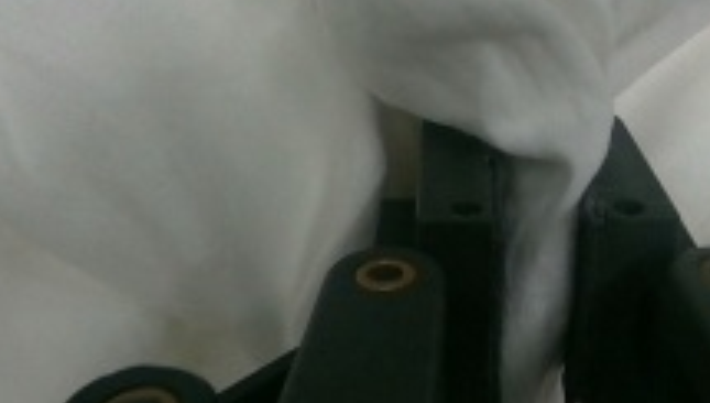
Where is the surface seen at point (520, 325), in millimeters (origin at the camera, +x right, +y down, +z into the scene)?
(20, 15, 85)

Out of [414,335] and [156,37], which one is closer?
[414,335]

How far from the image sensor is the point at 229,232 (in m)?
0.12

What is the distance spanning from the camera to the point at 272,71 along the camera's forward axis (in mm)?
114

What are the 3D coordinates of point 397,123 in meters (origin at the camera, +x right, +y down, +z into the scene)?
(0.006, -0.011, 0.101)

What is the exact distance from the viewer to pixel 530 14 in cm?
8.8

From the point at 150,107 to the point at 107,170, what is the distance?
0.01 meters

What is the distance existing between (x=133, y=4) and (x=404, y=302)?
0.08 meters

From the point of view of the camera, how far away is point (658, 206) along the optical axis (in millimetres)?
74

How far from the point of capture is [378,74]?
97 mm

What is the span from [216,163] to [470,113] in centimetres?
4.4

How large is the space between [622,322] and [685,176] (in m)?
0.06

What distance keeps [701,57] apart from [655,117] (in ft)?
0.05

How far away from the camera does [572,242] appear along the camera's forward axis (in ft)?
0.27

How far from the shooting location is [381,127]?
102 mm

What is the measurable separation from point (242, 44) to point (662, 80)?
0.07 m

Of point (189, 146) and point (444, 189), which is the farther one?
point (189, 146)

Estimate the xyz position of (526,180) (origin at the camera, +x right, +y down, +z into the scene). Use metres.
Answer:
(0.021, -0.003, 0.087)

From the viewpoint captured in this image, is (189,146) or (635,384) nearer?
(635,384)

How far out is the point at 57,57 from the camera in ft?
0.39

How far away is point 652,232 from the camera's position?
0.07 metres
